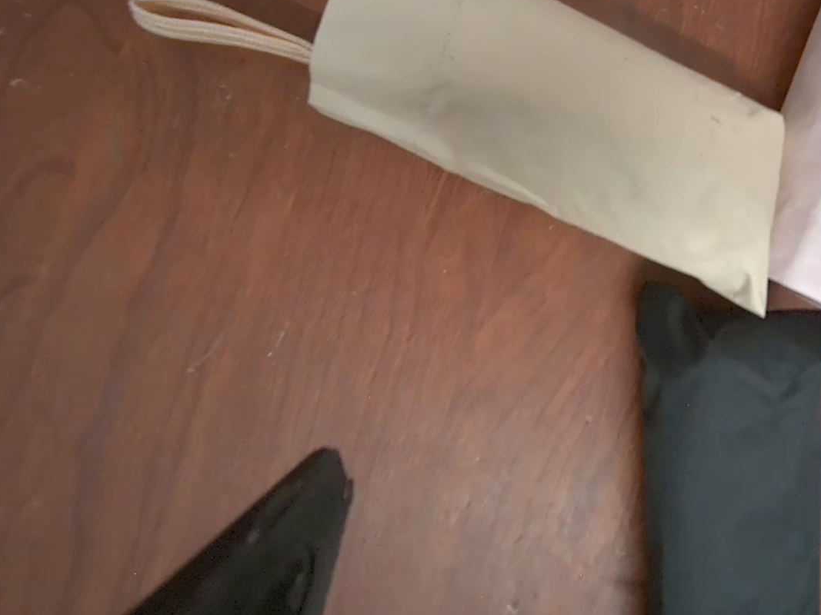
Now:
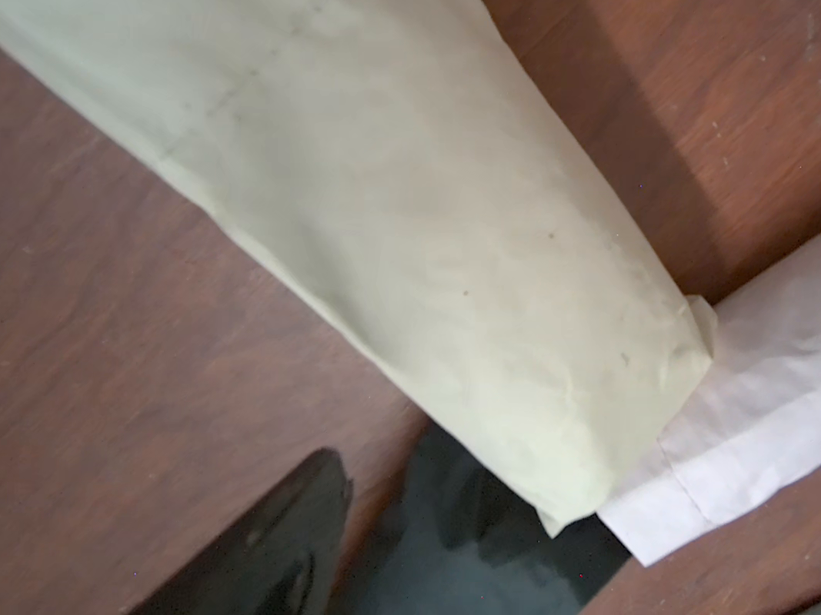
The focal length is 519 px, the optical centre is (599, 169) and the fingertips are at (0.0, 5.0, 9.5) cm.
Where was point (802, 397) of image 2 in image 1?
out of view
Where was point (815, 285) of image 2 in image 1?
out of view
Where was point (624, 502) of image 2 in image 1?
[796, 265]
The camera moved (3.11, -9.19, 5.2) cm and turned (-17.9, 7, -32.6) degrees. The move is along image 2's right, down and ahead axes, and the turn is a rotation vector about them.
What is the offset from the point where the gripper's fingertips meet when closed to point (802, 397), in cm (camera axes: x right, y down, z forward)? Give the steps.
Same point in image 1: out of view, so can't triangulate
Depth: about 14.8 cm
Right of the camera: about 5.8 cm
Down from the camera: about 6.1 cm
From the fingertips = (right, down, depth) - fingertips = (5.8, 6.1, 14.8) - (0.0, 5.0, 9.5) = (5.8, 1.1, 5.3) cm
Would the fingertips close on that exact spot? no
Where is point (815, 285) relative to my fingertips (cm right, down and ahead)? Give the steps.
Same point in image 1: out of view, so can't triangulate
Depth: about 15.3 cm
Right of the camera: about 6.4 cm
Down from the camera: about 3.2 cm
From the fingertips = (right, down, depth) - fingertips = (6.4, 3.2, 15.3) - (0.0, 5.0, 9.5) = (6.4, -1.8, 5.8) cm
Would the fingertips close on that exact spot? no
